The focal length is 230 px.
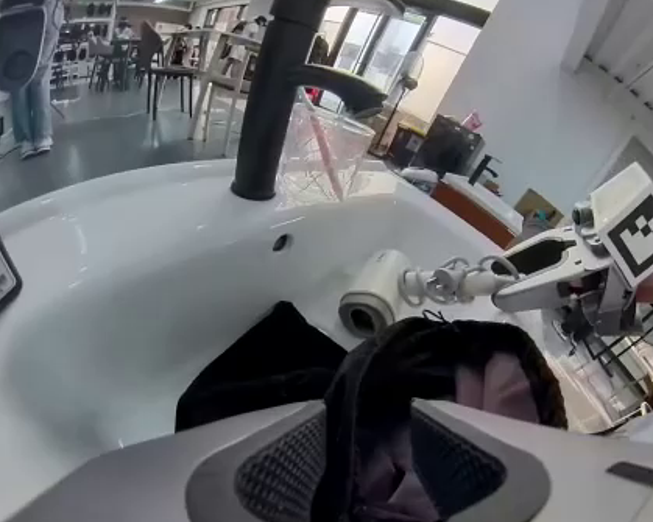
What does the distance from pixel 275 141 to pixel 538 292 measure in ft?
0.93

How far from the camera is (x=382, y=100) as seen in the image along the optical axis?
5.57 inches

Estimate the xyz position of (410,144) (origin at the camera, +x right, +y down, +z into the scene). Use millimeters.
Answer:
(1086, -1612, 2927)

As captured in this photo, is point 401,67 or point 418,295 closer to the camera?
point 418,295

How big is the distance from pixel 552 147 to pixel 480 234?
3193 millimetres

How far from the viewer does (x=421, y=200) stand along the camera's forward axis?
0.42 meters

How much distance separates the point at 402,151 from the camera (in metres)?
3.02

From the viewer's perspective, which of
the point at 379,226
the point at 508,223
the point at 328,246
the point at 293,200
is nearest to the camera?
the point at 293,200

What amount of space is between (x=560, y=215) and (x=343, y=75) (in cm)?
347.1

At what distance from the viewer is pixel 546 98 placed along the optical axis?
6.074 ft

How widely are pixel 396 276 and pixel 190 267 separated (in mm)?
220

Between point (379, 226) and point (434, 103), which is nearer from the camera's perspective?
point (379, 226)

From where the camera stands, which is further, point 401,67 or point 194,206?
point 401,67

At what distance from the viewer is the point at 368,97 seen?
5.48 inches

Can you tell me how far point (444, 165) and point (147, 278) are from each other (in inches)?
117.51

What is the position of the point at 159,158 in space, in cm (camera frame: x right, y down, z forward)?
(-103.3, -64.0, 129.8)

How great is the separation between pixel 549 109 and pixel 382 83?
2495 mm

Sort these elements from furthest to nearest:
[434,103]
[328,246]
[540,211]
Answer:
[434,103], [540,211], [328,246]

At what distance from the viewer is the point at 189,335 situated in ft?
0.59

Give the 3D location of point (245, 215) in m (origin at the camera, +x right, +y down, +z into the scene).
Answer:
(-0.072, -0.040, 0.208)

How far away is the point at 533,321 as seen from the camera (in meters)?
0.23

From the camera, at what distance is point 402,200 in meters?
0.38

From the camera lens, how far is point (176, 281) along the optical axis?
161 mm
